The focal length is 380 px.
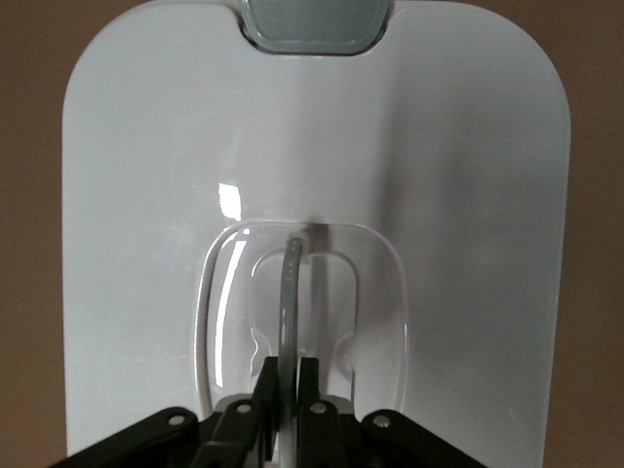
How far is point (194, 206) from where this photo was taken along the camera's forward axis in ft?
0.695

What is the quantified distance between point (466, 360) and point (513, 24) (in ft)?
0.598

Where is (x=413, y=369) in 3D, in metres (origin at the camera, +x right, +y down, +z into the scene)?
(0.057, 0.075, 0.216)

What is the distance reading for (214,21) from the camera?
0.653ft

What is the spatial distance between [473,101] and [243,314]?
0.172 m

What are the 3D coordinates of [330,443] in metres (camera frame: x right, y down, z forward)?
(0.004, 0.052, 0.096)

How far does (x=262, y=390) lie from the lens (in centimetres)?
13.2

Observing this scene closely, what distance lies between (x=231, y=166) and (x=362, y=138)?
0.239 ft

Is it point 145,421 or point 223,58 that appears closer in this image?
point 145,421

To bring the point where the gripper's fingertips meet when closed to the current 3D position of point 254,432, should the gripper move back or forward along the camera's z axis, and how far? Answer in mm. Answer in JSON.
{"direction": "back", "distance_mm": 59}

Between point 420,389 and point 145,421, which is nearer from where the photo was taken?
point 145,421

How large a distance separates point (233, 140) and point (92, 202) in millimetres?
88

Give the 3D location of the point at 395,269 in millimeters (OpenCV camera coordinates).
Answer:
(45, 17, 210)

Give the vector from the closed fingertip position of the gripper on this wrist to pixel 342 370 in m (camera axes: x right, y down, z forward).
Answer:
(0.026, 0.014, 0.054)

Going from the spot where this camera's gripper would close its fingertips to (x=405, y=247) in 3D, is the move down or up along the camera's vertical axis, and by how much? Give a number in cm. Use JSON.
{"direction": "up", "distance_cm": 5.7}

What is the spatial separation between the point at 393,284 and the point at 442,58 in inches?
4.85

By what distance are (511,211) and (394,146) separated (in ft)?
0.238

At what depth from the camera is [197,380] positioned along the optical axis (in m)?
0.223

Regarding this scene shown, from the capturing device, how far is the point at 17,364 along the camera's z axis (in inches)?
9.33

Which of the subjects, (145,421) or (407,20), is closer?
(145,421)

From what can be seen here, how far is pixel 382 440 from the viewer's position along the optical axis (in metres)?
0.102

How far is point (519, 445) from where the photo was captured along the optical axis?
0.723 ft

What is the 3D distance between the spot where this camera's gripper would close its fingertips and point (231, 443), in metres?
0.072

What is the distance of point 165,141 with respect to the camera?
20.7 centimetres

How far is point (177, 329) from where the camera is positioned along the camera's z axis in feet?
0.721
